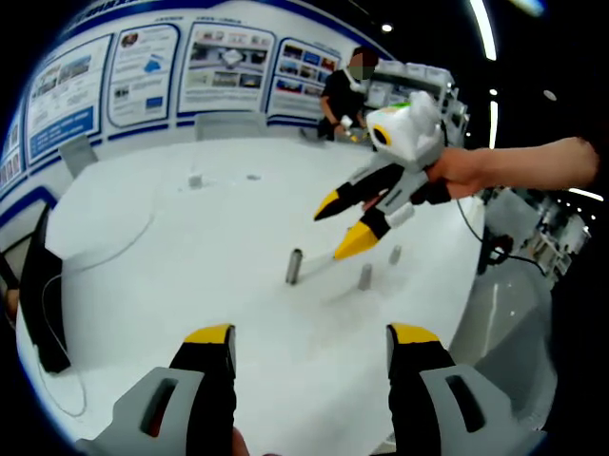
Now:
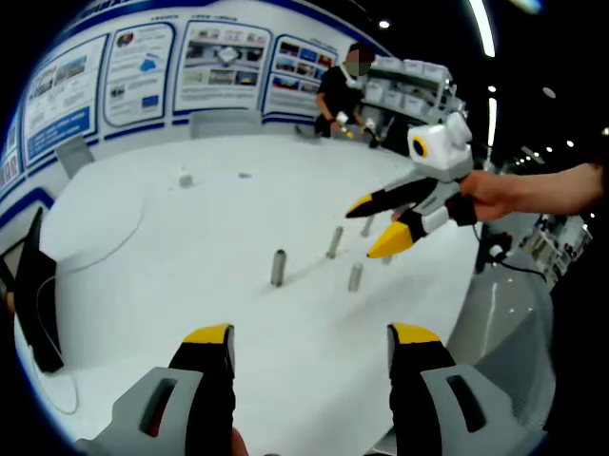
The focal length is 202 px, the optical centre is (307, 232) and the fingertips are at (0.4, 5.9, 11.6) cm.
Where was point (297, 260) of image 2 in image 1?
[310, 259]
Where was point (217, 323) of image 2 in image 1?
[218, 323]
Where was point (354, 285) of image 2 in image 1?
[364, 285]
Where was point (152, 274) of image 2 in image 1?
[162, 273]
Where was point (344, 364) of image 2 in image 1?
[348, 364]
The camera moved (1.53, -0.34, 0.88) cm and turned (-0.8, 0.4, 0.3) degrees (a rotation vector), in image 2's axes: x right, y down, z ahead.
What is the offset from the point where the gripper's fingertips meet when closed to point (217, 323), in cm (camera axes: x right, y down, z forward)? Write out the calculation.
Match in image 1: (218, 323)
Lens distortion: too large to triangulate
Depth ≈ 20.0 cm
Right of the camera ≈ -10.4 cm
Down from the camera ≈ 10.5 cm
From the fingertips = (right, down, depth) − fingertips = (-10.4, 10.5, 20.0) − (0.4, 5.9, 11.6) = (-10.8, 4.6, 8.4) cm
Between the fingers? no
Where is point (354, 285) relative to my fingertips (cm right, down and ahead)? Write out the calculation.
Match in image 1: (364, 285)
Lens distortion: small
With the camera's turn undone = (364, 285) rotated by (0.8, -0.4, -0.3) degrees = (363, 282)
Shift in x = 363 − 354 = 9 px, too small to triangulate
Depth ≈ 28.6 cm
Right of the camera ≈ 6.9 cm
Down from the camera ≈ 7.8 cm
From the fingertips = (right, down, depth) − fingertips = (6.9, 7.8, 28.6) − (0.4, 5.9, 11.6) = (6.5, 1.9, 17.0) cm
Between the fingers? no
